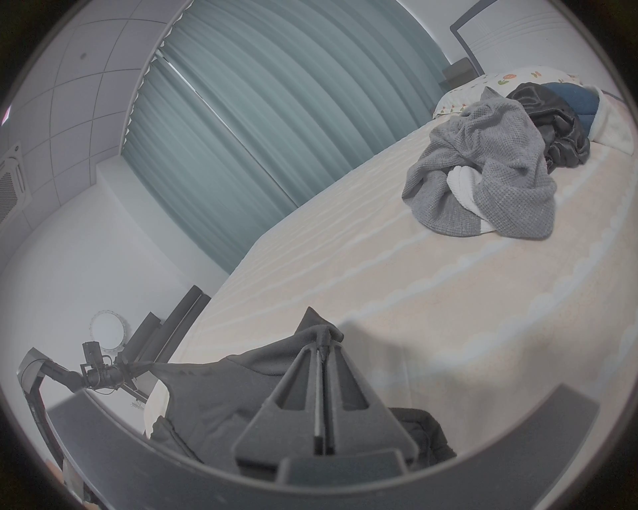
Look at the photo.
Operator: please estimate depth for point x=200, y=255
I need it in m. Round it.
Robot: 2.17 metres
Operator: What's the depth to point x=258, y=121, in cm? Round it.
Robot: 116 centimetres
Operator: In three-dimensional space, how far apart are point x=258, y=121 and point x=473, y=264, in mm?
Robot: 1656 millimetres
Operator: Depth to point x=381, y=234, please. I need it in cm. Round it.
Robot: 27 centimetres
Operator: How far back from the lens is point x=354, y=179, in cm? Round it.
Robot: 74 centimetres
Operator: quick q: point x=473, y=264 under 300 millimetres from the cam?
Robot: yes
